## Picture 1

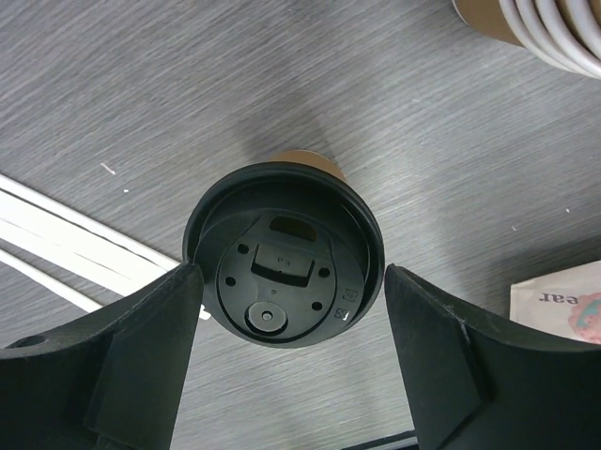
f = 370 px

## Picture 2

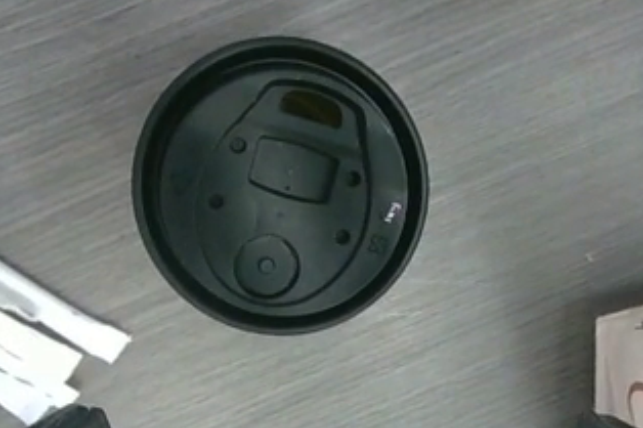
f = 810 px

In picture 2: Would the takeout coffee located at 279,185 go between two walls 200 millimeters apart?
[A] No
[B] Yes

[B]

